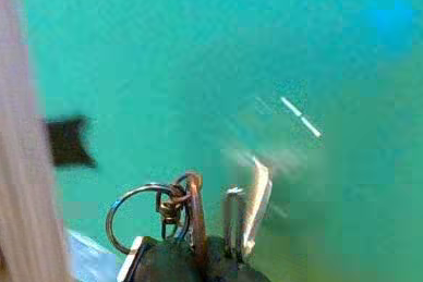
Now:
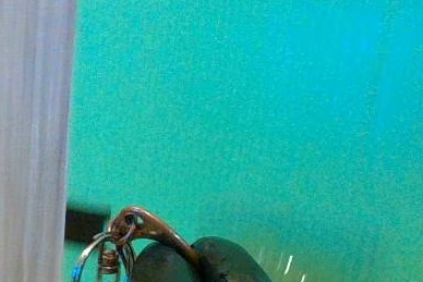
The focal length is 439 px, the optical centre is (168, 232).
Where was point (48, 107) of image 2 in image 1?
hidden
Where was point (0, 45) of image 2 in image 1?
out of view
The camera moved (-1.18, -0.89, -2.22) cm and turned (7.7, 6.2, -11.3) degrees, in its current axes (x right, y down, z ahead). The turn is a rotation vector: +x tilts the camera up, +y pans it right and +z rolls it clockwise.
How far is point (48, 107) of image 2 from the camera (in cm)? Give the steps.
In image 1: hidden, so can't triangulate
Depth ≈ 36.2 cm
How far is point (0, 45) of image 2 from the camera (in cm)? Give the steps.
In image 1: out of view, so can't triangulate
Depth ≈ 43.8 cm
